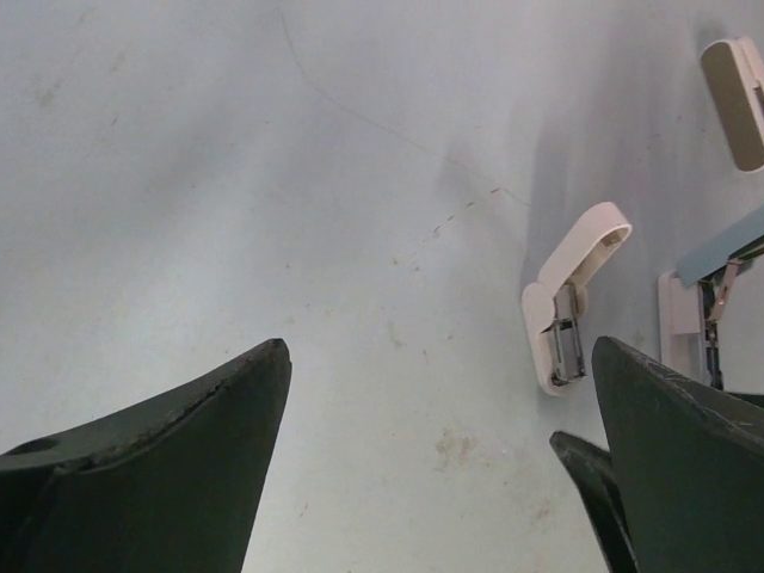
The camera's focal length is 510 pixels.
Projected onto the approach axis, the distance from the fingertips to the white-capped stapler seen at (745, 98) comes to 27 centimetres.
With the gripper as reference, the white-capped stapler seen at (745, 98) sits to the right.
